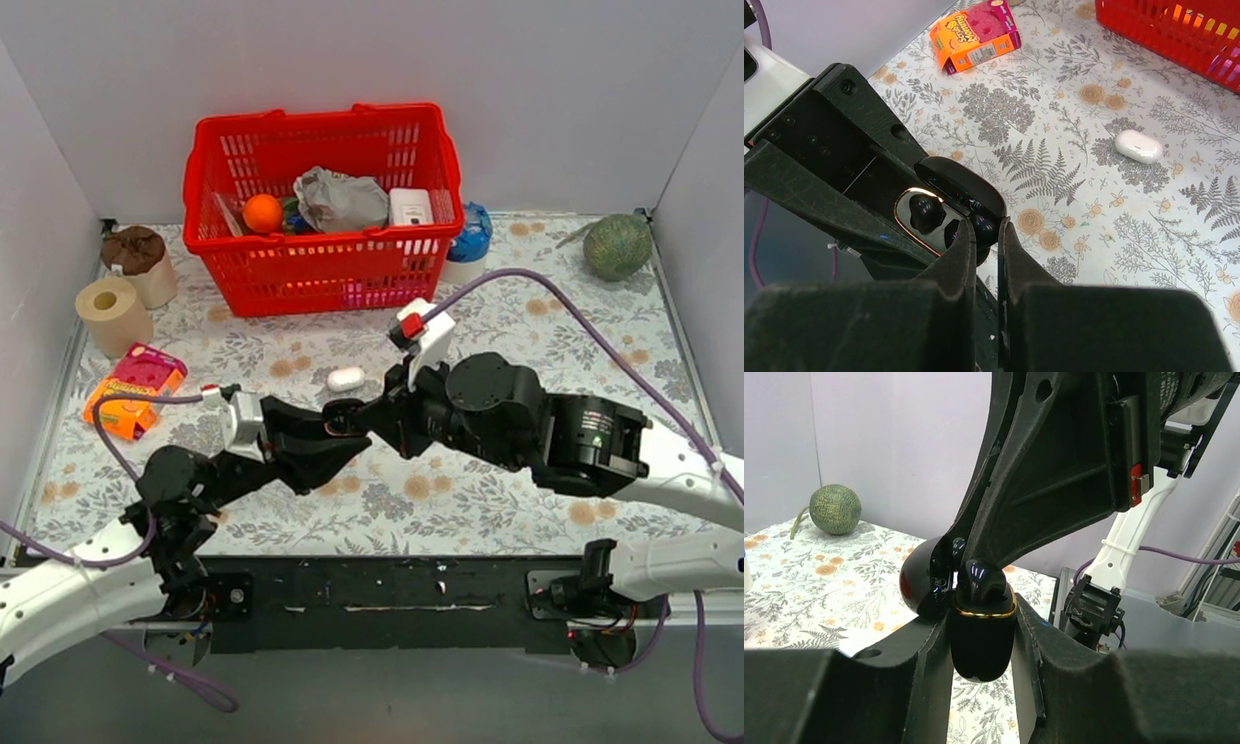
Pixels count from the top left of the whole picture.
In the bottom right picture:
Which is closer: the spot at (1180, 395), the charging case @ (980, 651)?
charging case @ (980, 651)
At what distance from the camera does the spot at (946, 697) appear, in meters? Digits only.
0.109
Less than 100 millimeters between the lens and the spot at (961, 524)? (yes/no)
no
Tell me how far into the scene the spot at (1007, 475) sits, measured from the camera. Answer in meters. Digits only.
0.125
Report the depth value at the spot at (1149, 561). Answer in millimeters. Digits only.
735
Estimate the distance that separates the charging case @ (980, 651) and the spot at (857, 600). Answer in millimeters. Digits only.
529
